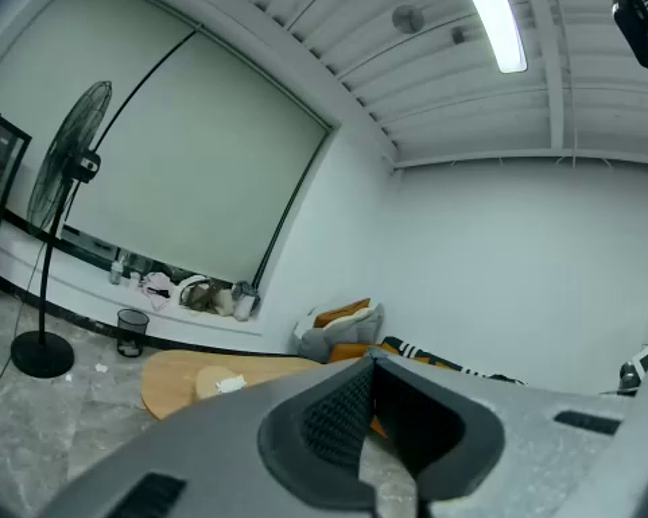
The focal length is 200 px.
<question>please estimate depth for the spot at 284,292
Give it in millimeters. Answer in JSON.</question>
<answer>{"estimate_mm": 1935}</answer>
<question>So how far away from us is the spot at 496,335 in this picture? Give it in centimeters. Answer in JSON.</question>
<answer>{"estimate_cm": 114.2}</answer>
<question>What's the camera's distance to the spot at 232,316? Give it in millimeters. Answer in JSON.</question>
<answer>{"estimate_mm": 1725}</answer>
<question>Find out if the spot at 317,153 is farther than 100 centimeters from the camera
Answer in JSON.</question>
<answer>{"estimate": true}</answer>
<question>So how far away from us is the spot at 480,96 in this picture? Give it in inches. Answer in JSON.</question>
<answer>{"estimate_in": 43.5}</answer>
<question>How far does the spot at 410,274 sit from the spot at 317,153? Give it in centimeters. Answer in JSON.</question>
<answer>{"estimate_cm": 163.9}</answer>
